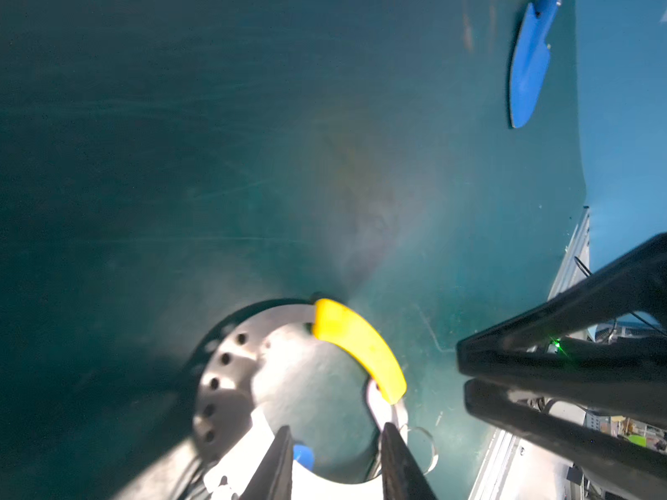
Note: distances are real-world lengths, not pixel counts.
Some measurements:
point-to-point distance the point at <635, 148>–the point at <71, 373>: 641 millimetres
closer one (the point at <429, 411>, the point at <71, 373>): The point at <71, 373>
the point at <635, 148> distance from lens: 416 millimetres
